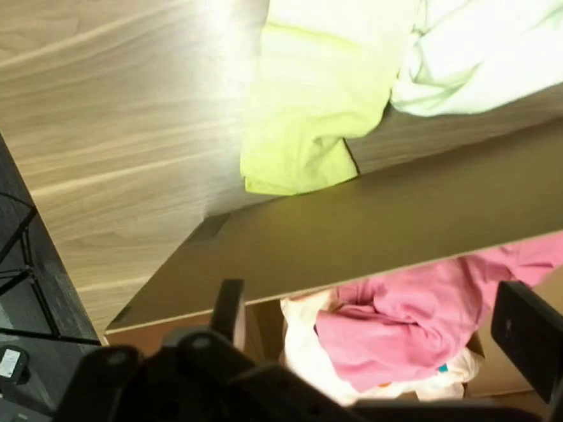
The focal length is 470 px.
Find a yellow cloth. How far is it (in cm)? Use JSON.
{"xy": [333, 40], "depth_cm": 51.0}
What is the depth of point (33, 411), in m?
1.974
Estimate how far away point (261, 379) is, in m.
0.094
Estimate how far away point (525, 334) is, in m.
0.140
